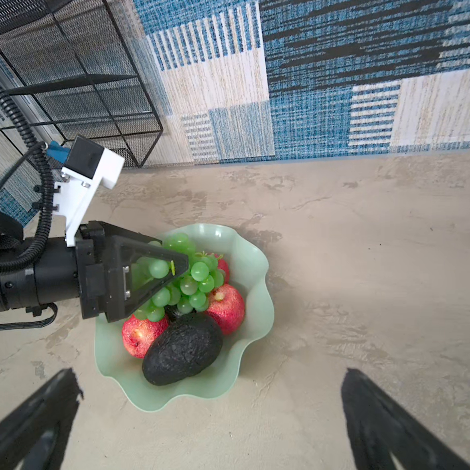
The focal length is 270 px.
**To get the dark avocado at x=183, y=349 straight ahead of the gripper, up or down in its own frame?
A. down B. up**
A

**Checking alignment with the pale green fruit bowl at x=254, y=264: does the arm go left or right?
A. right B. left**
A

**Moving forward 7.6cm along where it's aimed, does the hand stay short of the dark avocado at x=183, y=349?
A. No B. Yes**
B

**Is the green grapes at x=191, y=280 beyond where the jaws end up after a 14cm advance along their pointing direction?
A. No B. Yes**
B

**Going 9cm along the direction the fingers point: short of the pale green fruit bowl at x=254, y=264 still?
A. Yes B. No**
A

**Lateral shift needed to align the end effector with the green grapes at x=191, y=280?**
1.8cm to the left.

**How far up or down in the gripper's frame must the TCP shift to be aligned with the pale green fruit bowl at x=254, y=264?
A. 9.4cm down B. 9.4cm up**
A

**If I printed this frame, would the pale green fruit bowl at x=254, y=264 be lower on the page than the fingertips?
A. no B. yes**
A

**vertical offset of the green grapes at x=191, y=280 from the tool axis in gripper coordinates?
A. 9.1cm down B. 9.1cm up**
A

